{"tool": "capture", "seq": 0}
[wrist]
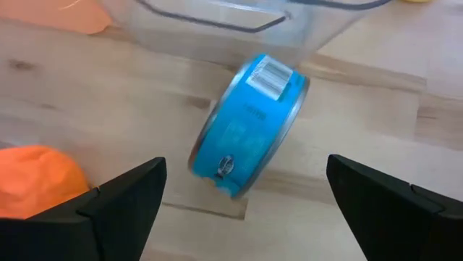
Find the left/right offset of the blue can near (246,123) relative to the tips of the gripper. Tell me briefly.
Probably 0.3 cm left.
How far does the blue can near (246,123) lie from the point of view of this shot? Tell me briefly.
I'd say 10.6 cm.
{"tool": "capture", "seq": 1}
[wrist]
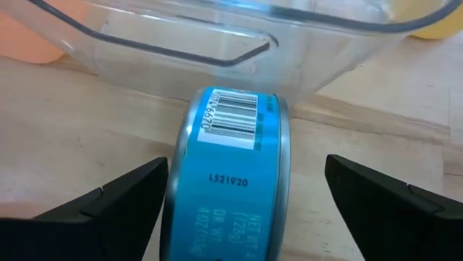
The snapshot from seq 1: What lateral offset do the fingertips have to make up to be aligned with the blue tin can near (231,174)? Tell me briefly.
Should be 1.0 cm left.
